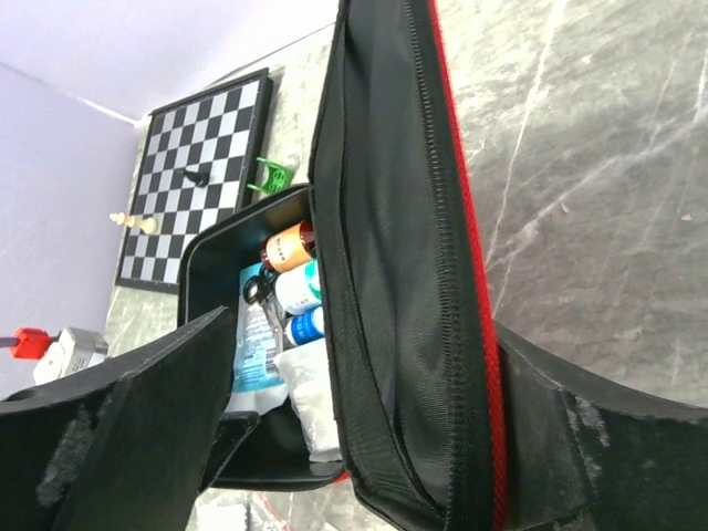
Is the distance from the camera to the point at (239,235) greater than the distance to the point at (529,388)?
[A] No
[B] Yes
B
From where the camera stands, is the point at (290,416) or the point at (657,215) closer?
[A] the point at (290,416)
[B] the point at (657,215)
B
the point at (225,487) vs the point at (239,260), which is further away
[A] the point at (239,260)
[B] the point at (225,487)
A
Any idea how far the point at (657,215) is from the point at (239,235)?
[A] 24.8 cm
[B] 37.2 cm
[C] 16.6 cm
B
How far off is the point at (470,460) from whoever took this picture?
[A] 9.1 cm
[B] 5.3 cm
A
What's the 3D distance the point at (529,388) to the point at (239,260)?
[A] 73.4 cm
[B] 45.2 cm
B
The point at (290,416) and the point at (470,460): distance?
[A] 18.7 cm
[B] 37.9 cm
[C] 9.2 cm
B
